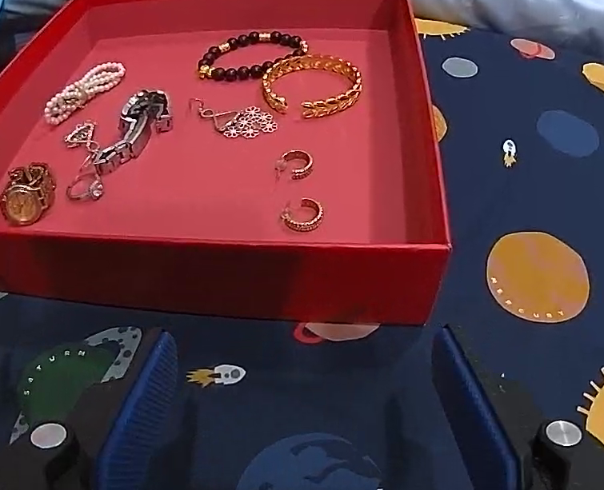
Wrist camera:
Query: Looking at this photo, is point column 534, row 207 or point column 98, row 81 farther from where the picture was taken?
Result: Point column 98, row 81 lies farther out.
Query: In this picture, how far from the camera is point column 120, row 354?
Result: About 0.184 metres.
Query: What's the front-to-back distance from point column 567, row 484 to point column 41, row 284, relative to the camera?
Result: Looks like 0.127 metres.
